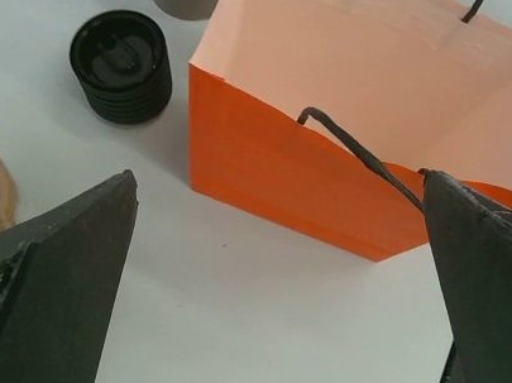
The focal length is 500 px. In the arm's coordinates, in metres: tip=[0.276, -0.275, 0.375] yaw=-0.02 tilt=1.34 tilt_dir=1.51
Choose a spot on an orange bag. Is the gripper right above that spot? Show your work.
Orange bag: at (468, 87)
Going straight down, the gripper lands at: (225, 305)
Offset right in the picture ≈ 0.169 m
Offset up in the picture ≈ 0.137 m
Picture right, in the arm's axes = (cos(yaw), sin(yaw)) = (cos(-0.02), sin(-0.02)) = (1.000, -0.020)
Picture up, in the arm's axes = (-sin(yaw), cos(yaw)) = (0.020, 1.000)
Move = offset right × picture right + offset up × picture up = 0.169 × (1.000, -0.020) + 0.137 × (0.020, 1.000) = (0.172, 0.134) m
Target = tip + move = (0.276, -0.275) + (0.172, 0.134) = (0.448, -0.141) m
Length of the move = √(0.172² + 0.134²) = 0.218 m
Lined up (within 0.02 m)? 0.218 ≥ 0.02, so no
